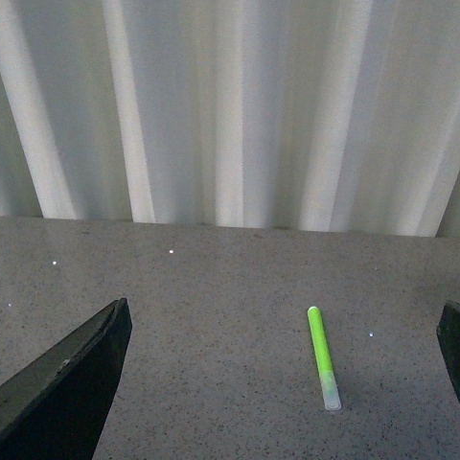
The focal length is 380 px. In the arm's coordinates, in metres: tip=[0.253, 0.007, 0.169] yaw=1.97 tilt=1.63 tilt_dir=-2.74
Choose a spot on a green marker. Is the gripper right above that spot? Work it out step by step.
Green marker: at (321, 354)
Going straight down, the gripper lands: below the image
Error right in the image ≈ 0.080 m
Error up in the image ≈ 0.230 m
Image right, in the arm's axes = (cos(yaw), sin(yaw)) = (cos(1.97), sin(1.97)) = (-0.389, 0.921)
Image up, in the arm's axes = (-sin(yaw), cos(yaw)) = (-0.921, -0.389)
Move = error right · image right + error up · image up = 0.080 · (-0.389, 0.921) + 0.230 · (-0.921, -0.389) = (-0.243, -0.016) m
New position = tip + move = (0.253, 0.007) + (-0.243, -0.016) = (0.010, -0.009) m
Length of the move = √((-0.243)² + (-0.016)²) = 0.244 m
Lined up (within 0.02 m)? 0.244 ≥ 0.02, so no
